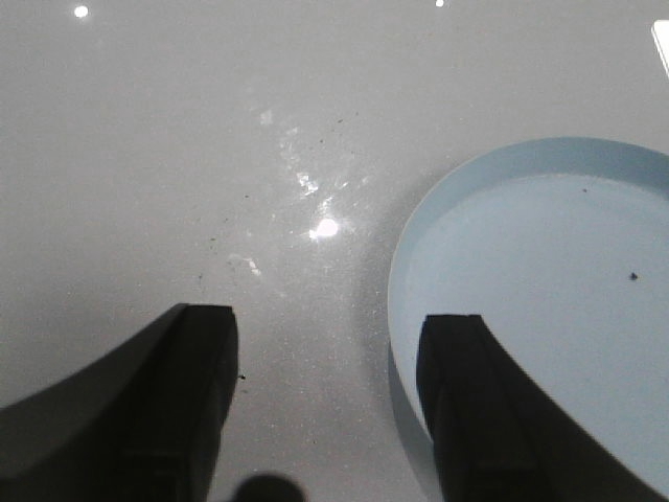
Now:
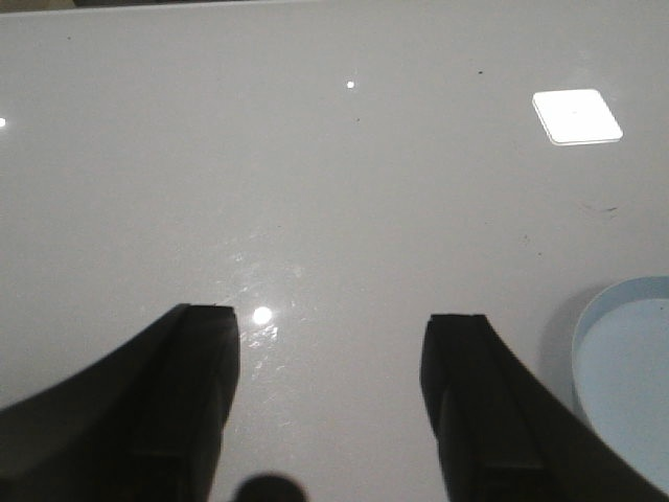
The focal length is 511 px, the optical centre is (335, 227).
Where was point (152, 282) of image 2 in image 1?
[257, 89]
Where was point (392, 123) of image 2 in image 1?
out of view
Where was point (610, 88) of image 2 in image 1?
out of view
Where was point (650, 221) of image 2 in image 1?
out of view
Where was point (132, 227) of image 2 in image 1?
[233, 21]
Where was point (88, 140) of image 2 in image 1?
out of view
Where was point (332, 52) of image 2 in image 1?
out of view
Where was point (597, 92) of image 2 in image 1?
out of view
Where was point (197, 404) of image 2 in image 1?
on the gripper
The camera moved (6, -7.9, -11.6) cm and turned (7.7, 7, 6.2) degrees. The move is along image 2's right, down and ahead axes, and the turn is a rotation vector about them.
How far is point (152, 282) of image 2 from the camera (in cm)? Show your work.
In image 1: (257, 89)
Lens distortion: small
Corrected for the turn = (257, 89) rotated by (-7.7, -7, -6.2) degrees = (184, 170)
Shift in y = 170 - 282 = -112 px
Pixels from centre = 170 - 227 = -57 px
Depth = (focal length * move down - pixels from centre * move ahead) / shift = (511 * (-7.9) - (-57) * (-11.6)) / (-112) = (-4036.9 - 661.2) / (-112) = -4698.1 / (-112) = 41.9 cm
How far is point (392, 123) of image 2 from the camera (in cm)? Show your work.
In image 1: out of view, so can't triangulate
Depth ~ 55.1 cm
